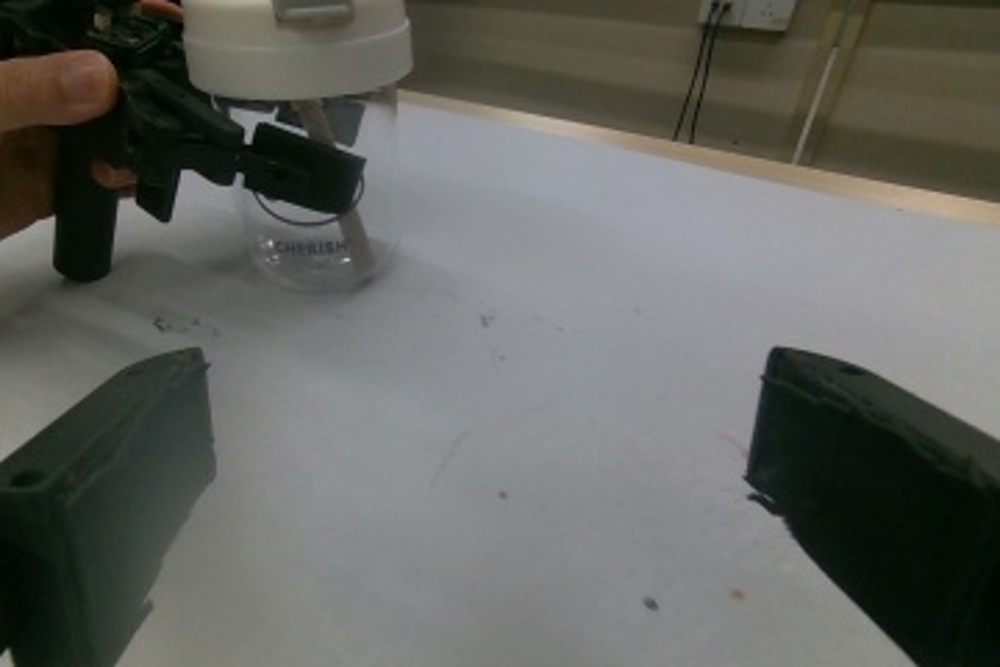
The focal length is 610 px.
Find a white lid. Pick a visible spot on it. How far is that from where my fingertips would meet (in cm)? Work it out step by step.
Where the fingertips would meet: at (474, 368), depth ~ 11.2 cm
White lid: at (273, 48), depth ~ 19.0 cm
Ahead = object depth - fingertip depth = 19.0 - 11.2 = 7.8 cm
Right of the fingertips ~ -5.7 cm
Down from the fingertips ~ -9.7 cm
Straight-line distance = sqrt(ahead**2 + right**2 + down**2) = sqrt(7.8**2 + (-5.7)**2 + (-9.7)**2) = 13.7 cm
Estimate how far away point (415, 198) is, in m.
0.34
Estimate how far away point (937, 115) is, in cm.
113.0
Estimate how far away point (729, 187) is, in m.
0.35
